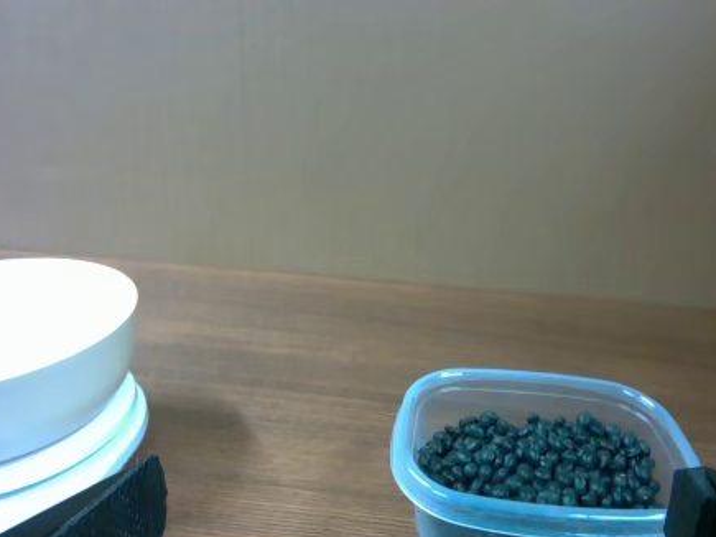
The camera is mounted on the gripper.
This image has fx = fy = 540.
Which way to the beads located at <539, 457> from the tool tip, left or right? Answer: Pretty sure it's right.
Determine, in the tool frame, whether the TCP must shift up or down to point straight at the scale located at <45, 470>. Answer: Move down.
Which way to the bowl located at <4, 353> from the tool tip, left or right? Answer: Pretty sure it's left.
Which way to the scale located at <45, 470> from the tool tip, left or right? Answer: Pretty sure it's left.
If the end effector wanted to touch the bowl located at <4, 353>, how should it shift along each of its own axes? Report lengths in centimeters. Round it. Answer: It's 29 centimeters left, 12 centimeters down and 24 centimeters forward in the gripper's frame.
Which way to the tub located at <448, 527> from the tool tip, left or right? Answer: Pretty sure it's right.
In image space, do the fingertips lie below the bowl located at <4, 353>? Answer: Yes.
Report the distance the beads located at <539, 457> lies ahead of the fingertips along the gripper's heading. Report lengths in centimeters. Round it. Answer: Approximately 16 centimeters.
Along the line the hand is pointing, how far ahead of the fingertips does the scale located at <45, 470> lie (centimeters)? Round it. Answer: Approx. 15 centimeters.
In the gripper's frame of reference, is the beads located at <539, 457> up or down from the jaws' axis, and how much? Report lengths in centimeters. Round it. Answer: Move 13 centimeters down.
